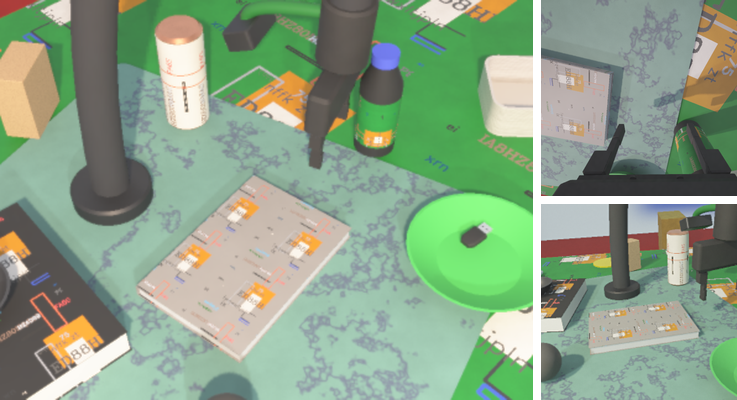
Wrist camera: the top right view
<question>Would the gripper have to move left or right to meet the book at pixel column 564, row 99?</question>
<answer>Left.</answer>
<question>How far does the TCP still need to travel forward to reach the level of the book at pixel column 564, row 99?</question>
<answer>About 28 millimeters.</answer>
